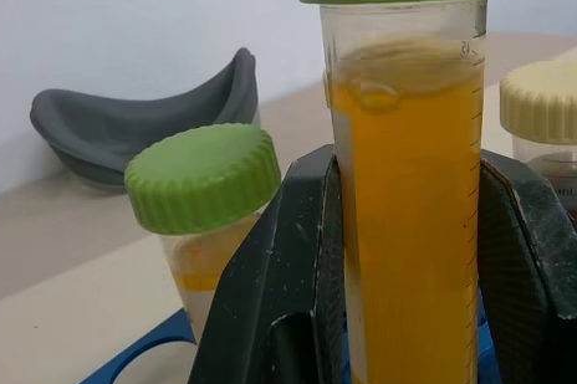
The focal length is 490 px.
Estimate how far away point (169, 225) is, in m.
0.11
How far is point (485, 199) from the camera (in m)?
0.09
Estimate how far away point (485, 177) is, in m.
0.09
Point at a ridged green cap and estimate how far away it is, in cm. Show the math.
Position in the image: (207, 175)
Edges: (131, 201), (275, 156)
Apparent size = sqrt((275 - 131)^2 + (201 - 156)^2) = 151 px
Physical size ≈ 3.4 cm
Distance from the camera = focal length * physical size / apparent size = 490 * 3.4 / 151 = 11.0 cm
